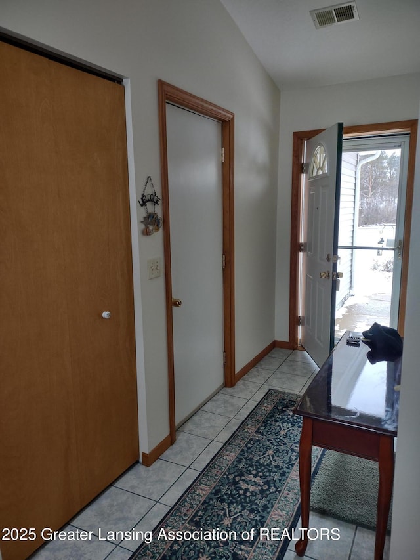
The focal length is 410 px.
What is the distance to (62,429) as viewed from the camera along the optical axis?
1.79 meters

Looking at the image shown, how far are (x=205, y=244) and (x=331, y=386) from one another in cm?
141

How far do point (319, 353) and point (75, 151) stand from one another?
2.66m

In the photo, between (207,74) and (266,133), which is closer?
(207,74)

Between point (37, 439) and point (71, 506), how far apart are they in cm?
45

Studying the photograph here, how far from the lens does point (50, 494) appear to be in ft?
5.75

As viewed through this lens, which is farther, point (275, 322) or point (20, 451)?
point (275, 322)

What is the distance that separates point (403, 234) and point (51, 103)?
10.5 feet

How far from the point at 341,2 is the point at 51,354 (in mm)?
2625

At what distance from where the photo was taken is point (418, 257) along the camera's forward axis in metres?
1.10

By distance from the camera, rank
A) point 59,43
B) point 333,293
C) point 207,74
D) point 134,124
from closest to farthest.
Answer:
1. point 59,43
2. point 134,124
3. point 207,74
4. point 333,293

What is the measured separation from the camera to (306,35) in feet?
9.70

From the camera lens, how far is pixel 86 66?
5.81 feet

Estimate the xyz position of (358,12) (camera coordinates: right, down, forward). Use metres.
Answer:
(0.95, -1.72, 2.61)

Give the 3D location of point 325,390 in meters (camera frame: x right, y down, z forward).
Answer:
(0.50, 0.47, 1.74)

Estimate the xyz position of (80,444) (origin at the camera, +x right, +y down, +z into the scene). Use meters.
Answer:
(-0.60, 0.77, 1.90)

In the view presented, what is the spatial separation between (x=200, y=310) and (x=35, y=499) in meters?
1.51

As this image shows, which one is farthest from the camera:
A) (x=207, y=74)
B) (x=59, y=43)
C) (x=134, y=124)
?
(x=207, y=74)

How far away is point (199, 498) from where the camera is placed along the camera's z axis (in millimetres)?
2012

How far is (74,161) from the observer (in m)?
1.74

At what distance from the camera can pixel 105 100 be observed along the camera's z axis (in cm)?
186

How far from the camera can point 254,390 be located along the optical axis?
10.6 feet
